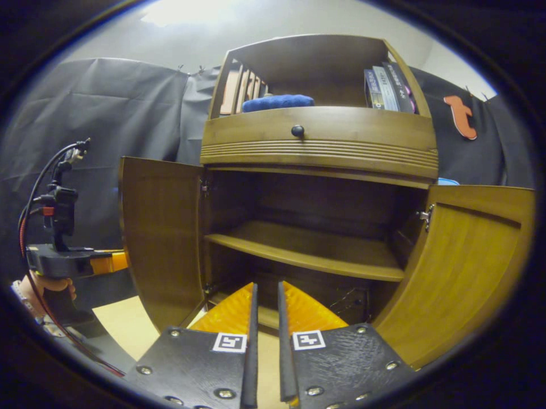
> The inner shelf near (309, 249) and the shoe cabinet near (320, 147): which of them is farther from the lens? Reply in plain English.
The inner shelf.
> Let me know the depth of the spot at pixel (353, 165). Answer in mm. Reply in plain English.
275 mm.
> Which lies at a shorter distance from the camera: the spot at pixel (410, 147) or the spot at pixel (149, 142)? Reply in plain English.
Pretty sure it's the spot at pixel (410, 147).
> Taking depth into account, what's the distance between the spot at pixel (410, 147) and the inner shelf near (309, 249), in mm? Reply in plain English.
Somewhere around 348 mm.
